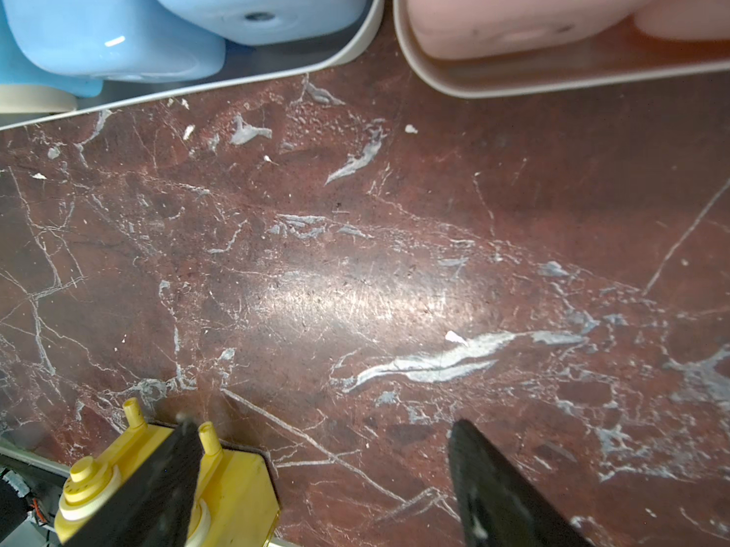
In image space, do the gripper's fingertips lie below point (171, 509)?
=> No.
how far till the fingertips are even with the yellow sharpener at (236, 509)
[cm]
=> 6 centimetres.
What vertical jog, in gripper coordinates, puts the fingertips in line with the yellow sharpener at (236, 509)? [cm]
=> Down 16 centimetres.
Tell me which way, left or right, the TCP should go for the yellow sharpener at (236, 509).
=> Left.
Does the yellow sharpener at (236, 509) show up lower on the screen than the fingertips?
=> Yes.
